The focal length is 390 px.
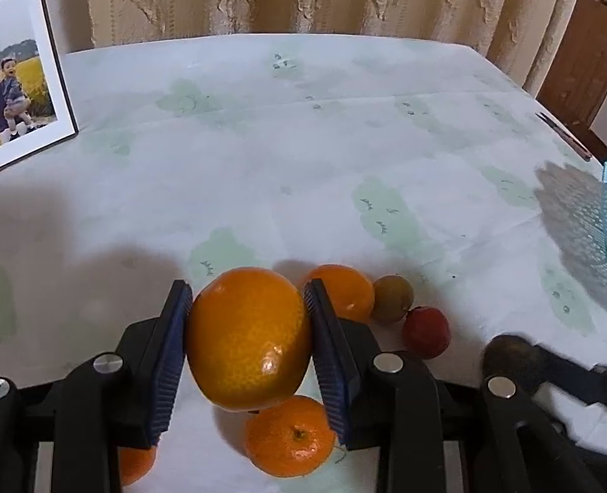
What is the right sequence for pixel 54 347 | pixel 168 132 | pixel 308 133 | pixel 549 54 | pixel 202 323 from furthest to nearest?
pixel 549 54 > pixel 308 133 > pixel 168 132 > pixel 54 347 > pixel 202 323

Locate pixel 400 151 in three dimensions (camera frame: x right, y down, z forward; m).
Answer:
(0.087, -0.081, 0.326)

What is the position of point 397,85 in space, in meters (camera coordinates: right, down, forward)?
(0.112, -0.178, 0.403)

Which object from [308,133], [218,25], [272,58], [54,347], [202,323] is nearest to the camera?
[202,323]

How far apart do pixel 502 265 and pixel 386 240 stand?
97 millimetres

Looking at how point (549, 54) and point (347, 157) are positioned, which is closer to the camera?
point (347, 157)

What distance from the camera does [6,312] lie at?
0.566ft

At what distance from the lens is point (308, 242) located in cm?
24.9

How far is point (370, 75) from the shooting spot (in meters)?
0.403

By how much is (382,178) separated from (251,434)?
0.217 m

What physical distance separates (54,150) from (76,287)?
0.134 metres

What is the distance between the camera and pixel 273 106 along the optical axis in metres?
0.332

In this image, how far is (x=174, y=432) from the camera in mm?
163

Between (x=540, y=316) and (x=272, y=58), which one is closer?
(x=540, y=316)

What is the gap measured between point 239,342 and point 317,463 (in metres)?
0.091

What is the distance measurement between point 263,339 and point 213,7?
1.758ft

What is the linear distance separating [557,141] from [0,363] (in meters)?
0.598

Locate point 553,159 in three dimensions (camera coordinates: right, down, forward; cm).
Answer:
(30.5, -9.0, 38.4)

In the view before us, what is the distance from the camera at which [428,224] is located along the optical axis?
0.279 m

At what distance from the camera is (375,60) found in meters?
0.430

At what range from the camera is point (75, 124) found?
0.863 ft

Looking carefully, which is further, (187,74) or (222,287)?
(187,74)

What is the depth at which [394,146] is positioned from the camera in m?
0.330
